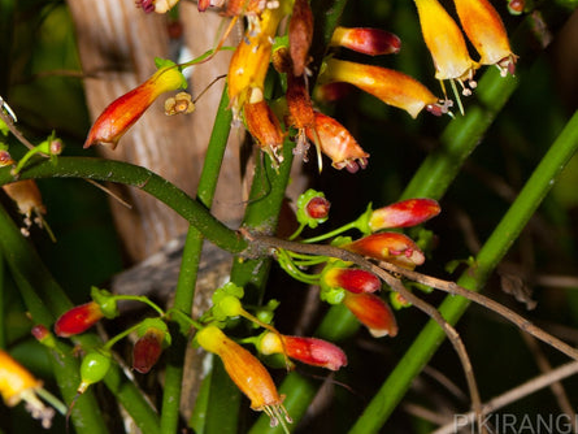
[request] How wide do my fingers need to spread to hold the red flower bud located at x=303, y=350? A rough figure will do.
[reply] The real width of the red flower bud located at x=303, y=350 is roughly 4mm.
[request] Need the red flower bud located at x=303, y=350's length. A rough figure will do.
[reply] The estimated length of the red flower bud located at x=303, y=350 is 15mm.
